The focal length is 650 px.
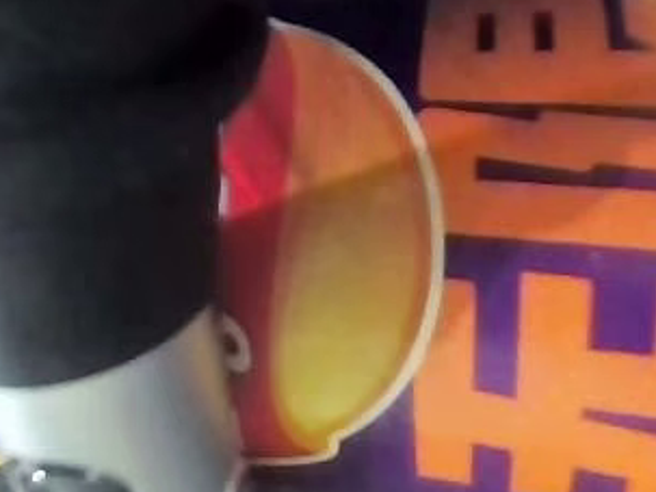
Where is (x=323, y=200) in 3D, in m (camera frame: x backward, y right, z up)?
(-0.086, -0.001, 0.006)

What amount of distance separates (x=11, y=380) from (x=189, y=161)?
0.096 feet

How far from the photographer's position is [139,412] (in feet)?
0.230

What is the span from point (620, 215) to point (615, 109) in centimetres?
1.3

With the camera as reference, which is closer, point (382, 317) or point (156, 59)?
point (156, 59)

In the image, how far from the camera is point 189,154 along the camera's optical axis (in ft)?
0.200

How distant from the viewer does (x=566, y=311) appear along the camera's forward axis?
8.5 centimetres

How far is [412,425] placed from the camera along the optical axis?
9.0 cm

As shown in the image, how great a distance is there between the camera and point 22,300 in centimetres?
6.0

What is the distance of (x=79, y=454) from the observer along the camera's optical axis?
0.069 m

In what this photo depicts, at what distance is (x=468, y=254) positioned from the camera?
85 millimetres

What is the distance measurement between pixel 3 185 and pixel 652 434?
8.1 centimetres

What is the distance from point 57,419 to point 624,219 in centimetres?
6.9

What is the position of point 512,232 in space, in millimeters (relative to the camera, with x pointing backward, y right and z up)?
(-84, 23, 2)

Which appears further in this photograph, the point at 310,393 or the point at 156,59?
the point at 310,393

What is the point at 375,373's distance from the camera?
8.8 cm

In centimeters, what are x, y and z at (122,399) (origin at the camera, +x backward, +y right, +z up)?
(-6.9, -2.2, -1.6)

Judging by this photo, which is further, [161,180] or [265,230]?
[265,230]

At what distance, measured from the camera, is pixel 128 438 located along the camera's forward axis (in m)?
0.070

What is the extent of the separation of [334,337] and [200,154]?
35mm

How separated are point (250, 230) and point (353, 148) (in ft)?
0.057
